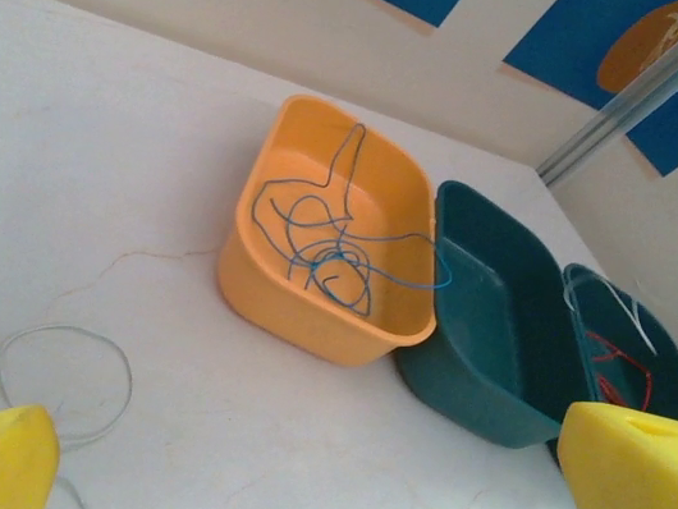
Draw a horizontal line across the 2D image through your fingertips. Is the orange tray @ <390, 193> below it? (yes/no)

no

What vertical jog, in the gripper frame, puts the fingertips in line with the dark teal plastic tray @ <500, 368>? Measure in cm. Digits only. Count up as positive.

-23.2

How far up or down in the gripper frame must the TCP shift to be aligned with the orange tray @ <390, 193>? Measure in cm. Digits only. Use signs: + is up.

-10.3

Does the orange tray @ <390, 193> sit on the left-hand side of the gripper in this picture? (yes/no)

no

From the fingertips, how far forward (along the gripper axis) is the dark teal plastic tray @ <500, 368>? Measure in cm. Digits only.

29.8

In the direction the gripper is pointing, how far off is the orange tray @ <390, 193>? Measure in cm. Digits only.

41.2

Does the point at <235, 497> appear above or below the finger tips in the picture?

below

